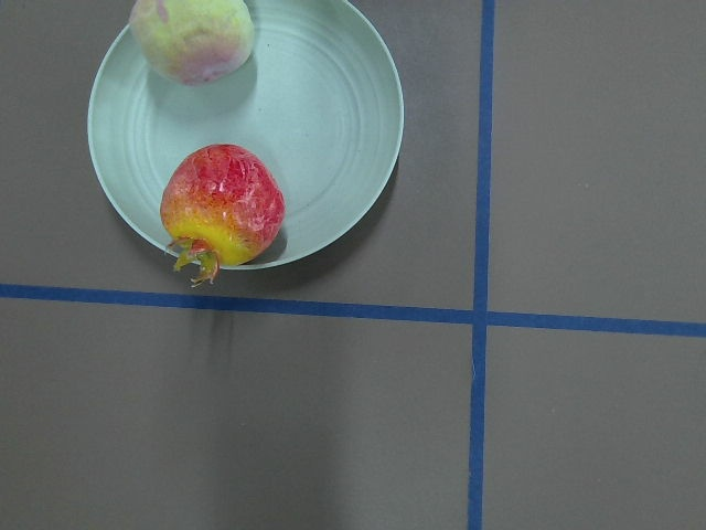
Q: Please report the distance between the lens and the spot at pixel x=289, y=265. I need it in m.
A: 0.38 m
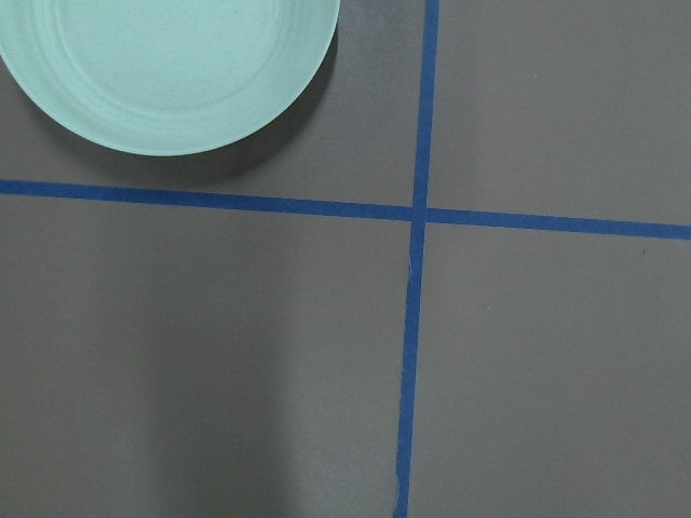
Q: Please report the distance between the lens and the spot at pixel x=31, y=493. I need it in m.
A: 0.36 m
